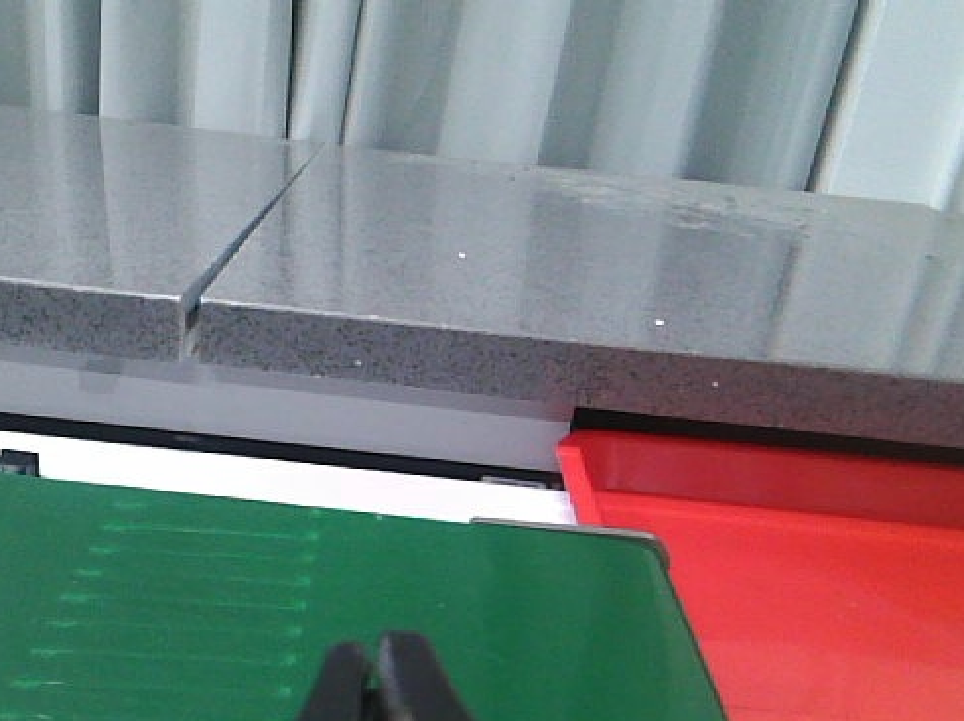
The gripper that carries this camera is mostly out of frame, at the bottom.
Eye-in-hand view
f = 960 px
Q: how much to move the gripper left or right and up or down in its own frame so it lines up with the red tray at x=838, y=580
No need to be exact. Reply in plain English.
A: It's 240 millimetres to the right and 165 millimetres down.
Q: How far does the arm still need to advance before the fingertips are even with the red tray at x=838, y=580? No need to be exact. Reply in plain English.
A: Something like 341 millimetres.
